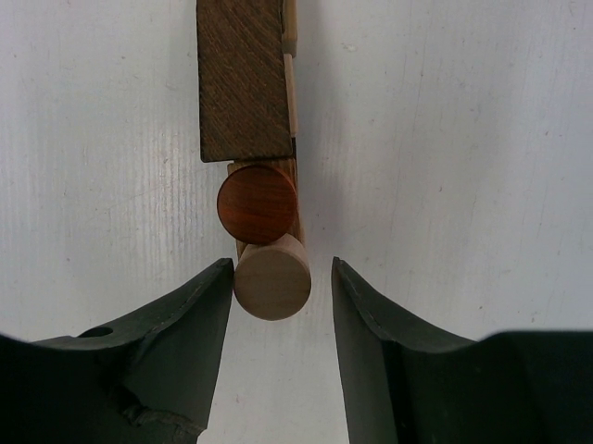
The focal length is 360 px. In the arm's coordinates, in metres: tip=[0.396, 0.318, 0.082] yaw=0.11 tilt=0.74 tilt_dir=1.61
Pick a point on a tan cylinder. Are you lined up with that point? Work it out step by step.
Tan cylinder: at (271, 277)
Spot straight below the gripper: (281, 267)
Gap right in the picture ≈ -0.003 m
Gap up in the picture ≈ -0.001 m
Picture right, in the arm's axes = (cos(yaw), sin(yaw)) = (cos(0.11), sin(0.11)) = (0.994, 0.110)
Picture up, in the arm's axes = (-sin(yaw), cos(yaw)) = (-0.110, 0.994)
Move = gap right · picture right + gap up · picture up = -0.003 · (0.994, 0.110) + (-0.001) · (-0.110, 0.994) = (-0.003, -0.001) m
Goal = tip + move = (0.396, 0.318) + (-0.003, -0.001) = (0.393, 0.317) m
Length of the move = √((-0.003)² + (-0.001)²) = 0.003 m
Lined up (within 0.02 m)? 0.003 < 0.02, so yes
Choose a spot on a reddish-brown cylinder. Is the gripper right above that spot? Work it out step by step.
Reddish-brown cylinder: at (257, 203)
Spot straight below the gripper: (281, 267)
Gap right in the picture ≈ -0.008 m
Gap up in the picture ≈ 0.027 m
Picture right, in the arm's axes = (cos(yaw), sin(yaw)) = (cos(0.11), sin(0.11)) = (0.994, 0.110)
Picture up, in the arm's axes = (-sin(yaw), cos(yaw)) = (-0.110, 0.994)
Move = gap right · picture right + gap up · picture up = -0.008 · (0.994, 0.110) + 0.027 · (-0.110, 0.994) = (-0.011, 0.026) m
Goal = tip + move = (0.396, 0.318) + (-0.011, 0.026) = (0.385, 0.344) m
Length of the move = √((-0.011)² + 0.026²) = 0.028 m
Lined up (within 0.02 m)? 0.028 ≥ 0.02, so no
